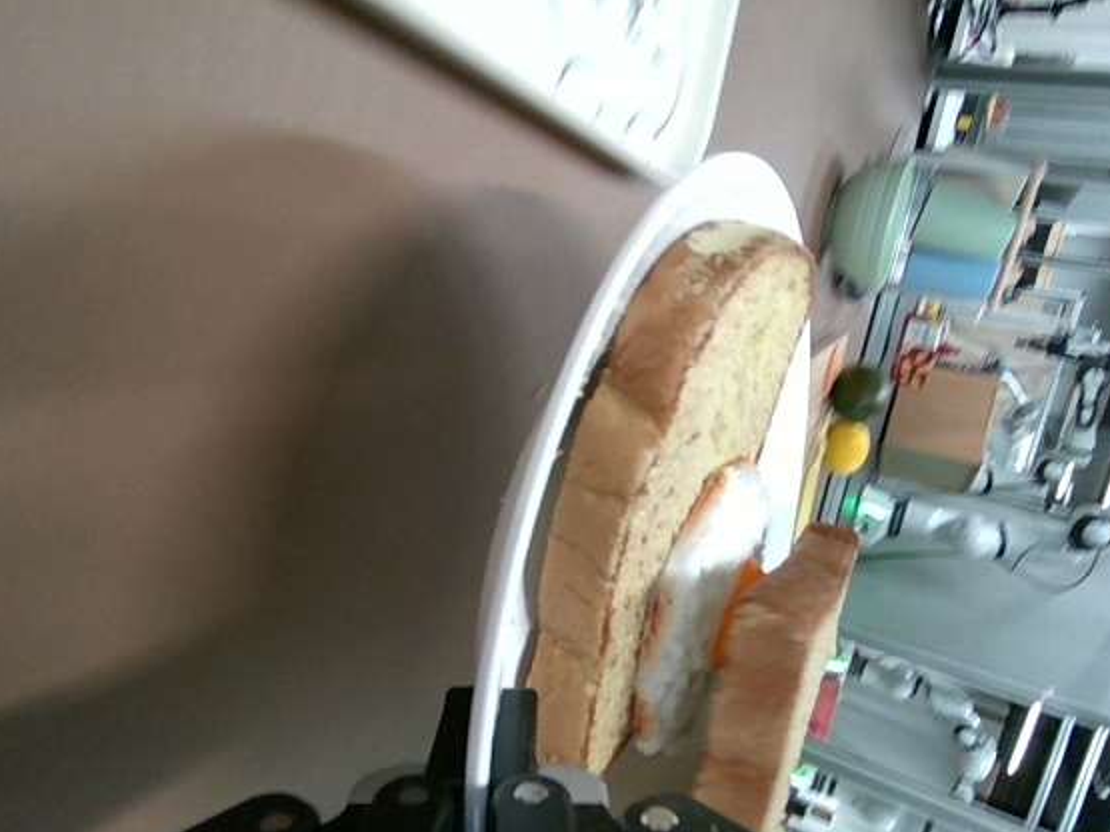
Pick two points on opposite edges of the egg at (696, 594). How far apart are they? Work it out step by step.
Real size ≈ 7.8 cm
Edges: (632, 741), (753, 467)
Size in pixels = √((753 − 632)² + (741 − 467)²) = 300 px
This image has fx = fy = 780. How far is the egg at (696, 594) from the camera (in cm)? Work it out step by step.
Depth = focal length × real size ÷ size in pixels = 780 × 7.8 ÷ 300 = 20.3 cm
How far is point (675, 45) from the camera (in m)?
0.268
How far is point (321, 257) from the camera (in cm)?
16.4
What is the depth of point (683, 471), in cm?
17.0
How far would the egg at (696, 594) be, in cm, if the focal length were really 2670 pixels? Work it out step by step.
Depth = focal length × real size ÷ size in pixels = 2670 × 7.8 ÷ 300 = 69.4 cm
